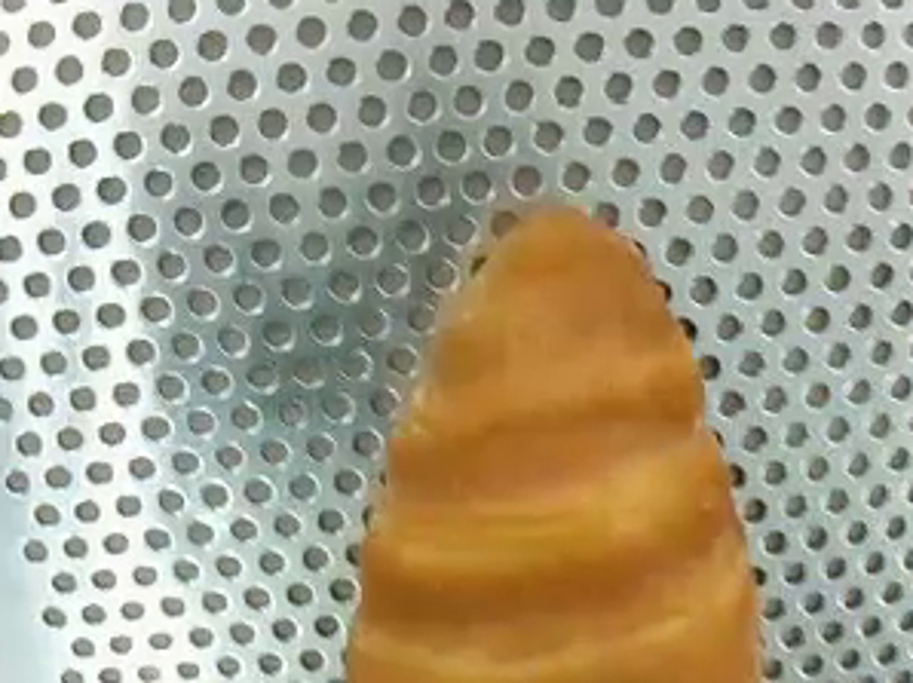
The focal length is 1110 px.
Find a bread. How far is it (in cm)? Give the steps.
Pixel: (553, 666)
Edges: (365, 536), (756, 640)
Apparent span = sqrt((756 - 365)**2 + (640 - 536)**2) = 405 px
Physical span ~ 6.3 cm
Depth = focal length * physical span / apparent span = 1110 * 6.3 / 405 = 17.3 cm
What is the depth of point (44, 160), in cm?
17.6
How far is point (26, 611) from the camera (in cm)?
20.4
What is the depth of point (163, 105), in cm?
17.1
